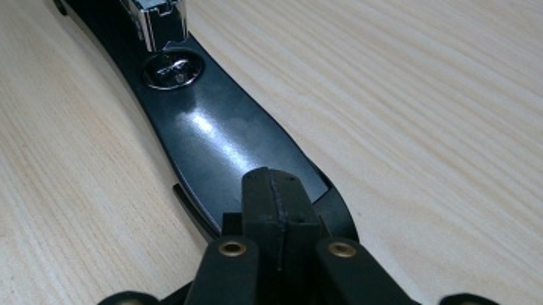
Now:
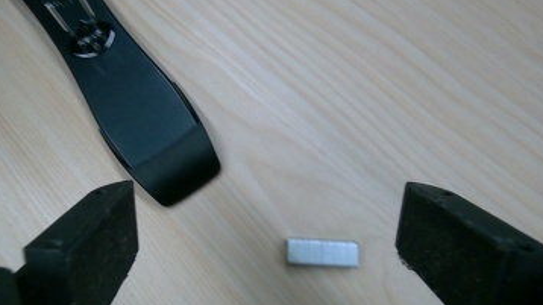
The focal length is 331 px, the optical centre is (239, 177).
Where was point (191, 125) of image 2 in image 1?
[323, 190]
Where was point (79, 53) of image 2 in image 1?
[154, 85]
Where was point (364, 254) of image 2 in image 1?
out of view
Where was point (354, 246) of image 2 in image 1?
out of view
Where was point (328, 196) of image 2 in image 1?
out of view
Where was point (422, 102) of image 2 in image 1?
out of view
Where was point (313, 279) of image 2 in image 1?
out of view
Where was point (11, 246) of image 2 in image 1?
out of view
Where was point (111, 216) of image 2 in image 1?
on the gripper
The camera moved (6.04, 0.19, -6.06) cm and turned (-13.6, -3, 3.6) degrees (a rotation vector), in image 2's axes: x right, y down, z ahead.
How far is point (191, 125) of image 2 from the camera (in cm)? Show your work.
In image 1: (323, 190)
Lens distortion: small
Corrected for the turn = (323, 190) rotated by (13.6, 3, -3.6) degrees = (342, 104)
Parallax in x = 342 − 191 = 151 px
Pixels from centre = 342 − 239 = 103 px
Depth = (focal length × move right − pixels from centre × move ahead) ÷ parallax = (331 × 6.04 − 103 × (-6.06)) ÷ 151 = (1999.24 − (-624.18)) ÷ 151 = 2623.42 ÷ 151 = 17.4 cm
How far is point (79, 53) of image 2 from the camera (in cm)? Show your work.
In image 1: (154, 85)
Lens distortion: small
Corrected for the turn = (154, 85) rotated by (13.6, 3, -3.6) degrees = (156, 0)
Parallax in x = 156 − 79 = 77 px
Pixels from centre = 156 − 239 = -83 px
Depth = (focal length × move right − pixels from centre × move ahead) ÷ parallax = (331 × 6.04 − (-83) × (-6.06)) ÷ 77 = (1999.24 − 502.98) ÷ 77 = 1496.26 ÷ 77 = 19.4 cm
